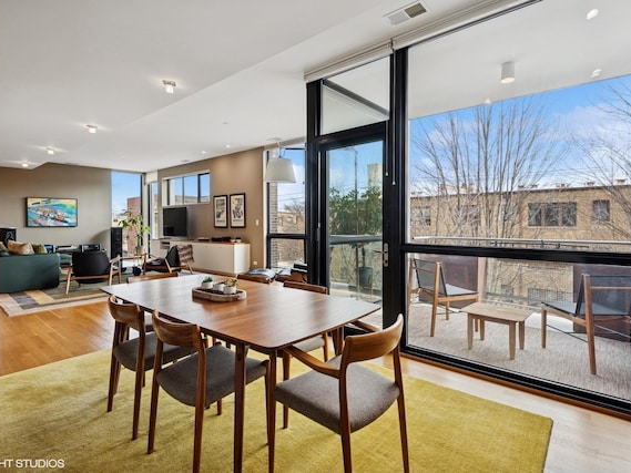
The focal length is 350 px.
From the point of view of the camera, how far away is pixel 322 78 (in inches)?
139

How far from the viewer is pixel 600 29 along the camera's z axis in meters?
2.43

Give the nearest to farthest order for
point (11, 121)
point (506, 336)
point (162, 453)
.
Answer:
point (162, 453), point (506, 336), point (11, 121)

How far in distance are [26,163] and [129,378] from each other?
25.7 ft

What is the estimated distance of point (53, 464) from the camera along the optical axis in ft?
5.73

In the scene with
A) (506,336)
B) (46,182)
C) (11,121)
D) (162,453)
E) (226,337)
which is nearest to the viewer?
(226,337)

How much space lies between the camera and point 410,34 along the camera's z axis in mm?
2773

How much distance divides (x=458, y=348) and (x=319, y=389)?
1.86 m

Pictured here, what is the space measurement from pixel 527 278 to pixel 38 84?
4668mm

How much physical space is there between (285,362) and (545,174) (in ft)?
7.54

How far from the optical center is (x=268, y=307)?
6.52 feet

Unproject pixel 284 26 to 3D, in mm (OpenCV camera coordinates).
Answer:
(-204, -1402, 2310)

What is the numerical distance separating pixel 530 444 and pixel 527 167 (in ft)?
6.18

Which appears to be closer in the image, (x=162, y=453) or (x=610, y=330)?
(x=162, y=453)

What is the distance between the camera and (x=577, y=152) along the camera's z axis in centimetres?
240

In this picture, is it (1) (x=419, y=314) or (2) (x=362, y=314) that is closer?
(2) (x=362, y=314)

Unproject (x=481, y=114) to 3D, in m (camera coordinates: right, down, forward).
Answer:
(1.38, -1.01, 2.82)

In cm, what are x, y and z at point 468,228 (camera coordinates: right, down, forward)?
(127, -6, 281)

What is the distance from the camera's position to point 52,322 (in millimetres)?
4130

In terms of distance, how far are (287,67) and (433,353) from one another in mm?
3075

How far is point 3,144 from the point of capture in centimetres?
614

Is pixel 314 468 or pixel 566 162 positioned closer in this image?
pixel 314 468

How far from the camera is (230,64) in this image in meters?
2.90
